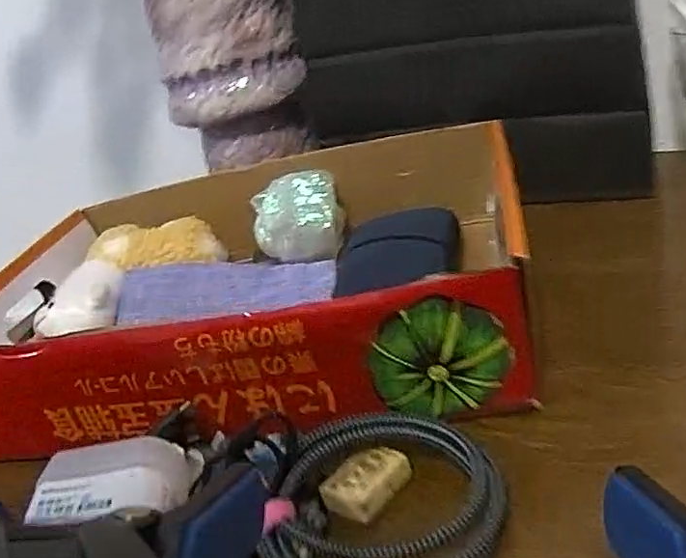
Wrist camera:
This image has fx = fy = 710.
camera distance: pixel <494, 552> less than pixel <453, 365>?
yes
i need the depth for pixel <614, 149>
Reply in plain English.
Estimated at 0.466 m.
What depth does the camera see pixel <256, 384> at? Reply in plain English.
Looks like 0.303 m.
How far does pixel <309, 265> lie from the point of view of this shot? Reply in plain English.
0.461 m from the camera.
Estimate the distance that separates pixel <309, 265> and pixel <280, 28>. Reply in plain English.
That's roughly 0.227 m.
